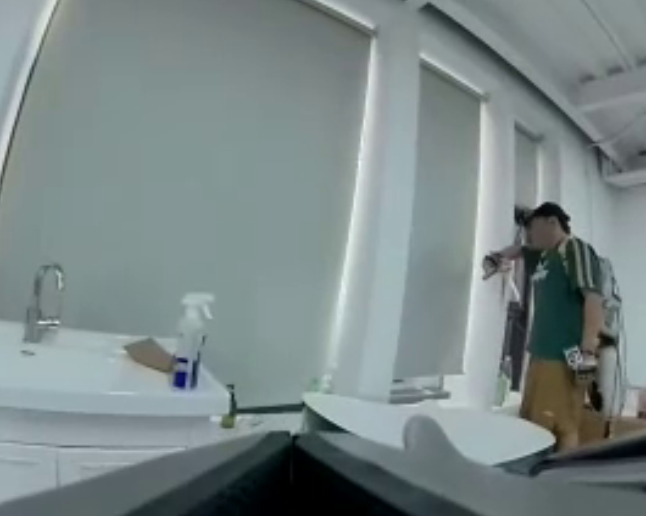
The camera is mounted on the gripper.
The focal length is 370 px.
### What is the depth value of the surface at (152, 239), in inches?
53.2 in, roughly.

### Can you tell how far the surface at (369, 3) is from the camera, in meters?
That's 1.812 m.

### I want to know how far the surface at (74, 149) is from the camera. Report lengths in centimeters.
It's 118.3 cm away.

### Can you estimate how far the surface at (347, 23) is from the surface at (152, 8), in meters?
Close to 1.088 m.

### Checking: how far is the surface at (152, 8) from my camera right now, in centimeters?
That's 132.6 cm.

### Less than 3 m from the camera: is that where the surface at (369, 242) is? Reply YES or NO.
YES

